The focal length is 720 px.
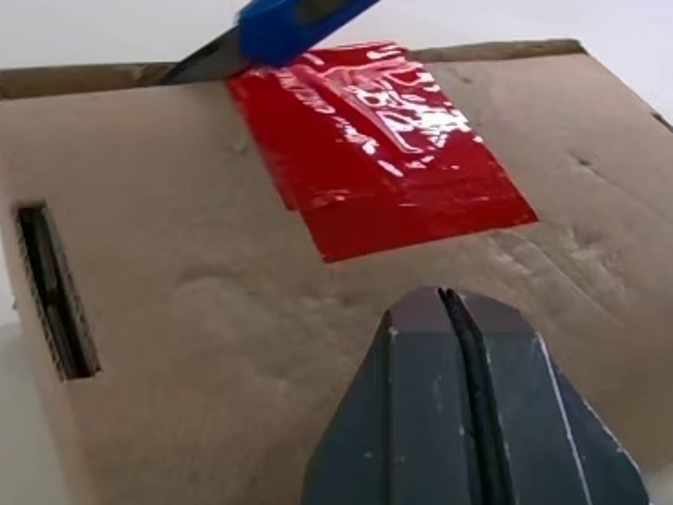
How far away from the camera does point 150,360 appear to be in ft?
0.316

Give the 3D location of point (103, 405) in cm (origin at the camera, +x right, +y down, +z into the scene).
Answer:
(-2.8, 1.9, 8.9)

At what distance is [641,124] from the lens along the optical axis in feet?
0.538

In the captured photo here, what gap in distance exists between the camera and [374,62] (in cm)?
15.7

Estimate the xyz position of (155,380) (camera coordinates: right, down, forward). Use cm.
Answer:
(-2.3, 1.7, 9.4)

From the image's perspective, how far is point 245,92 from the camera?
14.0 centimetres

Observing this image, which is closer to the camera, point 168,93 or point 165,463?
point 165,463

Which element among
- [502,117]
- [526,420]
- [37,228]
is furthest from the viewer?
[502,117]

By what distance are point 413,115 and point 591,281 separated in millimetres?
50

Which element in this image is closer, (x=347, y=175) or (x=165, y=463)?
(x=165, y=463)

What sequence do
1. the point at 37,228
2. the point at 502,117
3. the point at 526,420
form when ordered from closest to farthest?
the point at 526,420, the point at 37,228, the point at 502,117

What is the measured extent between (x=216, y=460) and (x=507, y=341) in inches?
1.48

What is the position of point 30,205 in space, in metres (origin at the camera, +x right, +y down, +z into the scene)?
(-0.046, -0.007, 0.112)

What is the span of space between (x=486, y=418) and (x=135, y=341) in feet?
0.170

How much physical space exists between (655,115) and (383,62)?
0.069m

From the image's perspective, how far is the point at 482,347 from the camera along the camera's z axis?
75mm

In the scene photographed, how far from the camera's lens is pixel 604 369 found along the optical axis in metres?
0.111

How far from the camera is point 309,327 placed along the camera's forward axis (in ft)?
0.340

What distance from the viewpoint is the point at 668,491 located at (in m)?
0.178

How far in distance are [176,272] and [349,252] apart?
2.7 centimetres

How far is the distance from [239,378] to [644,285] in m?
0.075

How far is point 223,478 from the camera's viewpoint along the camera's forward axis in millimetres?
84

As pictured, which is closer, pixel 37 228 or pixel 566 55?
pixel 37 228
